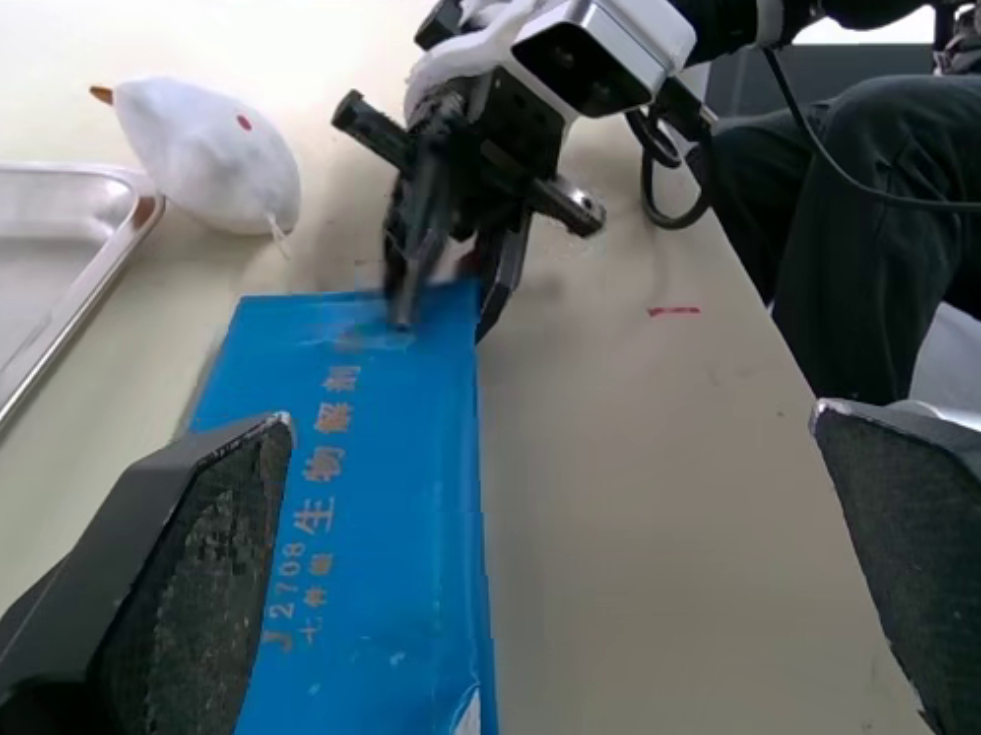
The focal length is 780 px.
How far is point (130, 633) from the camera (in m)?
0.06
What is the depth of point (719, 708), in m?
0.17
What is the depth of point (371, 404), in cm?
22.6
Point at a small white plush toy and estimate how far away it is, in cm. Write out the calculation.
Location: (211, 152)
Endpoints: (172, 199), (224, 95)
Size in the image = √((224 − 172)² + (199 − 95)²) = 116 px
True size ≈ 4.6 cm
Depth = focal length × true size / size in the image = 780 × 4.6 / 116 = 30.9 cm
